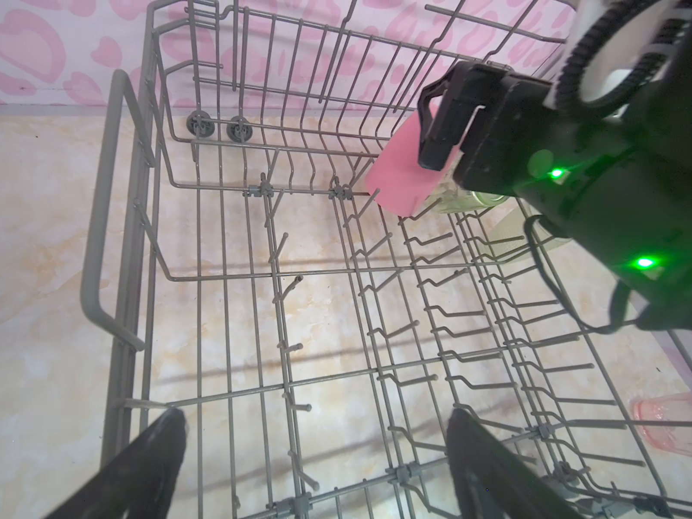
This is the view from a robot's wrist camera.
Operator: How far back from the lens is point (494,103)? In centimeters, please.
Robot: 19.4 cm.
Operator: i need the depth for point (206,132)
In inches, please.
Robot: 14.8 in.
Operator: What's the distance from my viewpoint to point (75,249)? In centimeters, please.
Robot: 27.6 cm.
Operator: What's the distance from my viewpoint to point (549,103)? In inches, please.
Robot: 7.4 in.
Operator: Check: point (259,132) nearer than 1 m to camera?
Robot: Yes.
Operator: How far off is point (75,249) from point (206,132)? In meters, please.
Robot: 0.206 m.
